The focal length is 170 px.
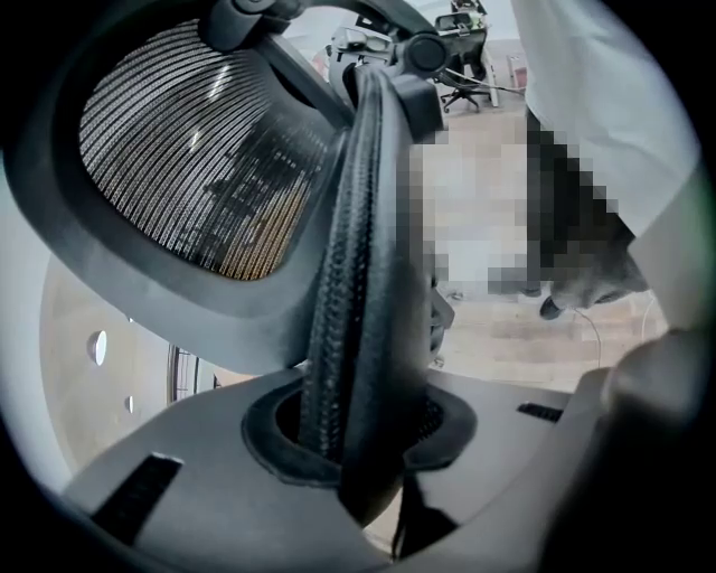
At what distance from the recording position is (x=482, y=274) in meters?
0.843

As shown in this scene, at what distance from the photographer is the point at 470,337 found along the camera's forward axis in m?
0.798

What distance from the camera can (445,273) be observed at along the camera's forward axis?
0.974m

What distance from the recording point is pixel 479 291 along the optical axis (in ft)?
2.737

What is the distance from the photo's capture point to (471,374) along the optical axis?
73.3cm

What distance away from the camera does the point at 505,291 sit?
750mm

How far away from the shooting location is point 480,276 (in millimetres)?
848

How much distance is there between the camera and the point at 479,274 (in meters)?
0.855

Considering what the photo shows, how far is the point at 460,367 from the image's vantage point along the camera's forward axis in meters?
0.778
